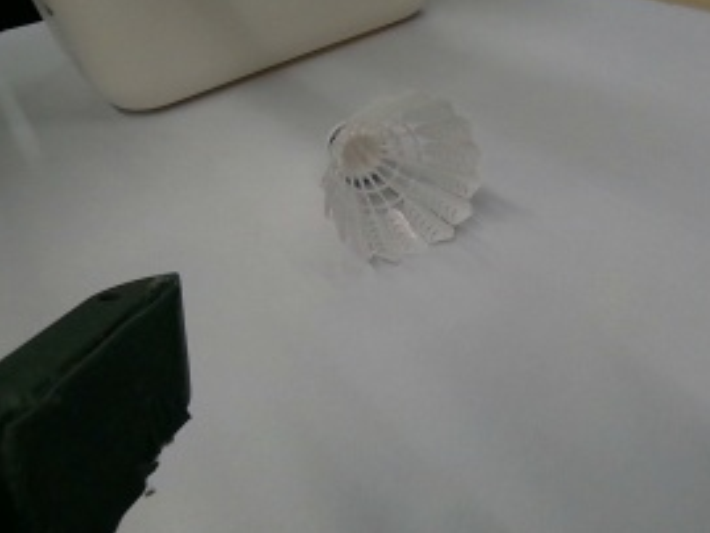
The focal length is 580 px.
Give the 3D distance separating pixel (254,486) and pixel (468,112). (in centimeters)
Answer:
22 centimeters
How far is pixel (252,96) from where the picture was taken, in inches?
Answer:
14 inches
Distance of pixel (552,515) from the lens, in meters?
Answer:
0.14 meters
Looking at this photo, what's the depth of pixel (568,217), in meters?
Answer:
0.23 meters
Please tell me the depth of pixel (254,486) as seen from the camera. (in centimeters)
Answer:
17 centimeters
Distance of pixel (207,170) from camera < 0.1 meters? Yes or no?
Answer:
no
